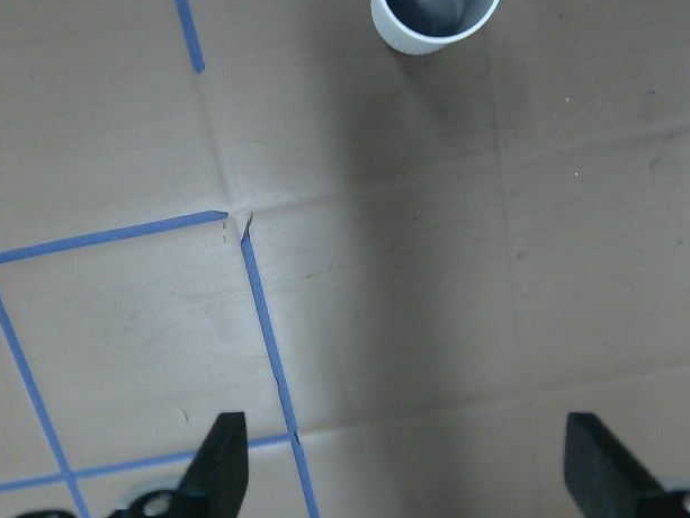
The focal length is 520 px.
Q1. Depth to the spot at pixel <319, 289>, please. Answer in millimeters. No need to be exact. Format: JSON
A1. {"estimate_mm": 487}

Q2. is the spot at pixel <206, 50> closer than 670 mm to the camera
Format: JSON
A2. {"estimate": true}

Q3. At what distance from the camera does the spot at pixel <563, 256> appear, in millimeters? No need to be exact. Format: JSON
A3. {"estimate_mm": 479}

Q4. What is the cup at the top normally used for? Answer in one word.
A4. Drinking

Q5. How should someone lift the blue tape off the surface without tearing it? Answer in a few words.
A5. Peel it slowly from one end

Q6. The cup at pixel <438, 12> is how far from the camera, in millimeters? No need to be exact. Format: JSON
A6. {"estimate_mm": 422}

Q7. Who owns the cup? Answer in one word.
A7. Unknown

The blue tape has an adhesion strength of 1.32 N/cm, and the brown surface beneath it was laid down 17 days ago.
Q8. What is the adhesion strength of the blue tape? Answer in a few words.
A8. 1.32 N/cm

